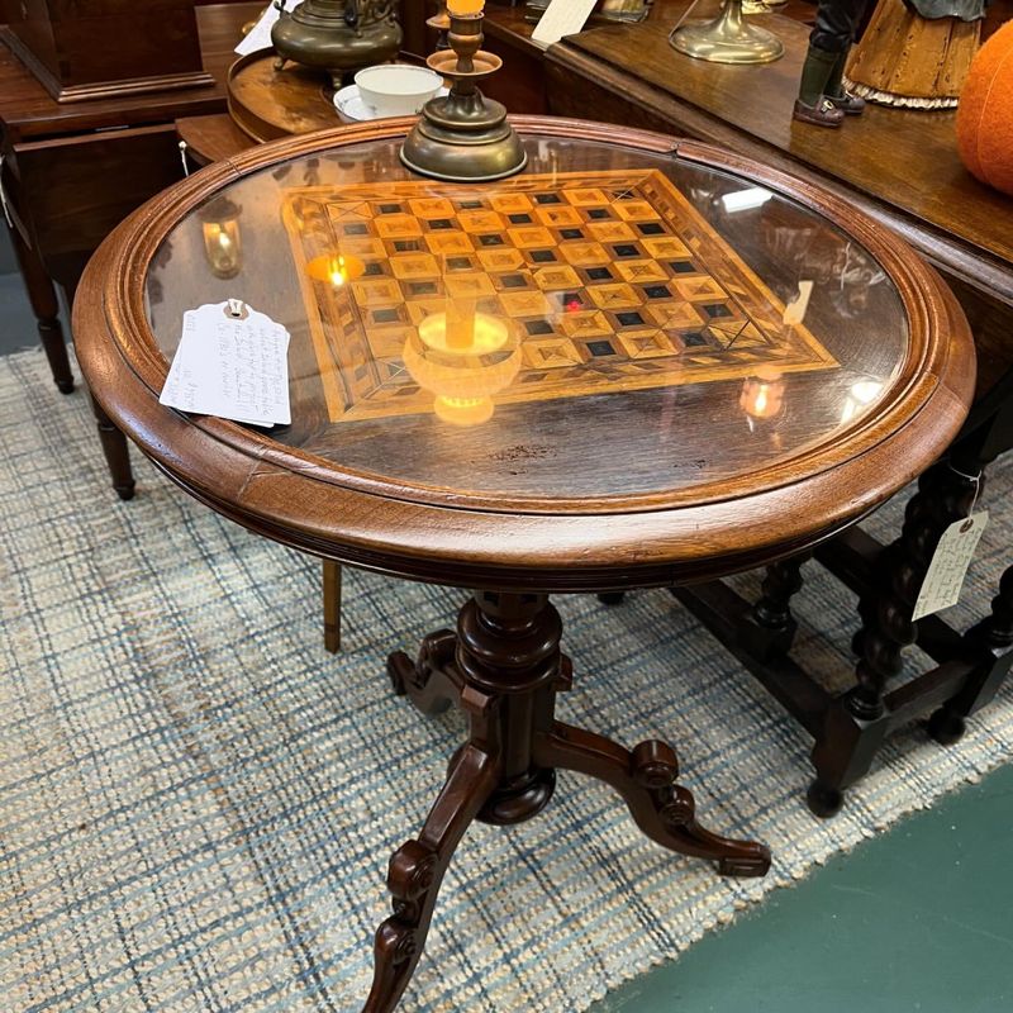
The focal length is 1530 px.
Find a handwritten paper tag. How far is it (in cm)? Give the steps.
Pixel: (231, 366)
Edge pixels: (181, 337), (288, 399)
Size in pixels = sqrt((288 - 181)^2 + (399 - 337)^2) = 124 px
Real size ≈ 9.2 cm
Depth = focal length * real size / size in pixels = 1530 * 9.2 / 124 = 113.5 cm
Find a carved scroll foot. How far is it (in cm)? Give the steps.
Pixel: (650, 795)
Edge pixels: (553, 727), (764, 874)
Size in pixels = sqrt((764 - 553)^2 + (874 - 727)^2) = 257 px
Real size ≈ 24.4 cm
Depth = focal length * real size / size in pixels = 1530 * 24.4 / 257 = 145.3 cm
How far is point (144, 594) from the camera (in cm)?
182.5
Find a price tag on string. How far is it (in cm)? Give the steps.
Pixel: (951, 561)
Edge pixels: (921, 618), (980, 476)
Size in pixels = sqrt((980 - 921)^2 + (618 - 476)^2) = 154 px
Real size ≈ 14.5 cm
Depth = focal length * real size / size in pixels = 1530 * 14.5 / 154 = 144.1 cm
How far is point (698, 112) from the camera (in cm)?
161.3
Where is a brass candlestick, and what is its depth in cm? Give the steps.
Pixel: (464, 115)
Edge pixels: (464, 14), (464, 181)
Size in pixels = 181 - 14 = 167 px
Real size ≈ 15.3 cm
Depth = focal length * real size / size in pixels = 1530 * 15.3 / 167 = 140.2 cm
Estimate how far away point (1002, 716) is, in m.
1.726
